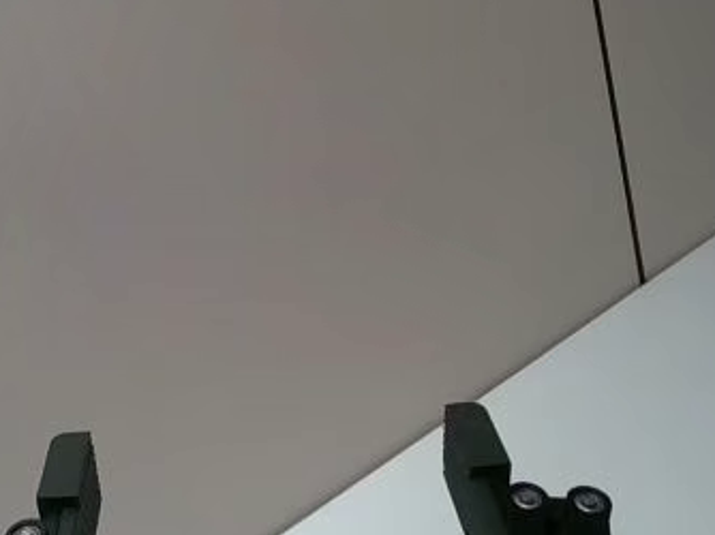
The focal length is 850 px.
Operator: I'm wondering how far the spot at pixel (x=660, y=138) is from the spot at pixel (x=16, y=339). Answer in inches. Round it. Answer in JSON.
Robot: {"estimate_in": 16}
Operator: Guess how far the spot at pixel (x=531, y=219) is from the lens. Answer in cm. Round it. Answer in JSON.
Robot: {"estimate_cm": 51}
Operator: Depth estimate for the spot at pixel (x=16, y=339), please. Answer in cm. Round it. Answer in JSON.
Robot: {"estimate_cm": 34}
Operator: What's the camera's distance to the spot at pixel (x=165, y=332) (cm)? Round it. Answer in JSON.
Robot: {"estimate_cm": 38}
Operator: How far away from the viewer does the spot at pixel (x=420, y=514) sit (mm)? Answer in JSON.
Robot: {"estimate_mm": 425}
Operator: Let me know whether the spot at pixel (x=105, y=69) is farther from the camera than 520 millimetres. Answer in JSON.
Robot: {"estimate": false}
